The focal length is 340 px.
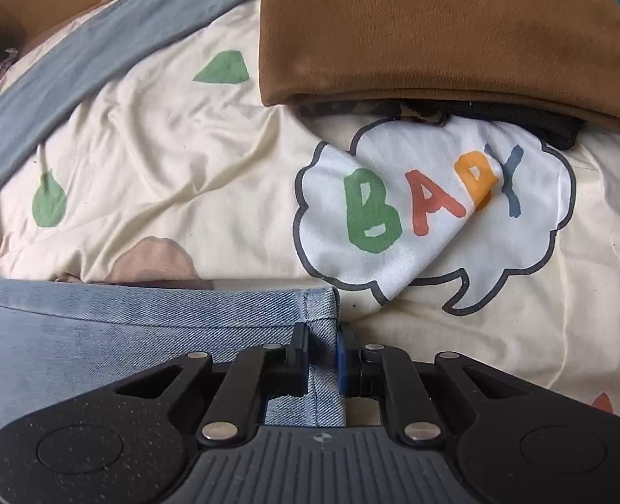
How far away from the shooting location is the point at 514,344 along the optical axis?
0.506 ft

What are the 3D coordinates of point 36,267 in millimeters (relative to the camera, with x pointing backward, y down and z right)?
(-224, 13, -232)

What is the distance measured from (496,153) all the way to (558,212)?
5.5 cm

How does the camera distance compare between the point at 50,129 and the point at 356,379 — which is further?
the point at 50,129

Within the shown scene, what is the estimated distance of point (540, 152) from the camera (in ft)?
0.577

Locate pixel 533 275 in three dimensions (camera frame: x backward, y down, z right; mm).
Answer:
(-166, 14, 126)

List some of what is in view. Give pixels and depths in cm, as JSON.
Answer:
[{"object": "folded brown cloth", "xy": [443, 17], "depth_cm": 15.3}, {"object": "cream sheet", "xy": [164, 153], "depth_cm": 24.3}, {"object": "white speech bubble", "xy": [435, 209], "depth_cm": 18.2}]

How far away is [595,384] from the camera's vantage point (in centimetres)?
13.1

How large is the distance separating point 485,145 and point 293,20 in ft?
0.463

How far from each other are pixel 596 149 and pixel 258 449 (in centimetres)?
26.1

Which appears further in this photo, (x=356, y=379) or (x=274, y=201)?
(x=274, y=201)

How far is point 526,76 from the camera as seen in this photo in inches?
5.87

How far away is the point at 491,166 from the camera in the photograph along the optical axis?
0.603 ft

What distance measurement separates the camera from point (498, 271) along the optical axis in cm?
17.0

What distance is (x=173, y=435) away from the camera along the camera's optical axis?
2.18 inches

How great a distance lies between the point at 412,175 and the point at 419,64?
66 mm

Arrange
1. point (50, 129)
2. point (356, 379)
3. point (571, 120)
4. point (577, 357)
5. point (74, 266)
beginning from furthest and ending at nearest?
point (50, 129) → point (74, 266) → point (571, 120) → point (577, 357) → point (356, 379)

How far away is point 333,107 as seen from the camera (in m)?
0.208
